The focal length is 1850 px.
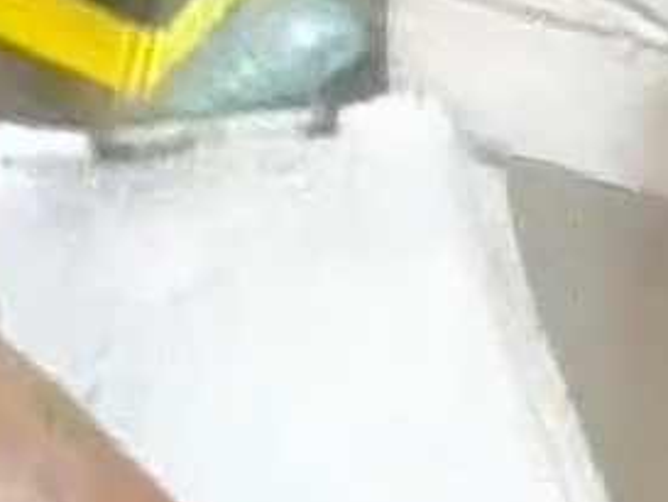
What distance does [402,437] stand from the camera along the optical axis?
74.7 cm

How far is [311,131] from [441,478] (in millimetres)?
217

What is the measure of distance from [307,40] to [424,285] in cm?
14.9

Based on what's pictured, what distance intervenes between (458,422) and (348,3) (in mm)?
240

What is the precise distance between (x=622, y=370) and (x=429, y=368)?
0.424ft

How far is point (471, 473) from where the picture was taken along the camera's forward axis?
73.0 cm

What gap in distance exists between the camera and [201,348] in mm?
785

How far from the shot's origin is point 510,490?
2.379ft

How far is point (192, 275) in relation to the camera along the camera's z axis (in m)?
0.816

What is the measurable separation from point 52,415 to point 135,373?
6.8 cm

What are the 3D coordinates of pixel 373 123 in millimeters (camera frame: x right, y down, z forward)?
(19, -61, 883)

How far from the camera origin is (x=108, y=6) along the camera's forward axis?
827 mm

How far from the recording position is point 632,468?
86.3cm

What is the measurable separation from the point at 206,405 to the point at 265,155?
0.514 feet

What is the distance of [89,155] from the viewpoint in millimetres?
866

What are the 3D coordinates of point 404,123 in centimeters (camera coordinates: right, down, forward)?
(3.4, -6.1, 88.1)

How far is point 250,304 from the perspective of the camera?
80.5cm

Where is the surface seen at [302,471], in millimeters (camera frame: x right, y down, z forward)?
(-12, 87, 735)
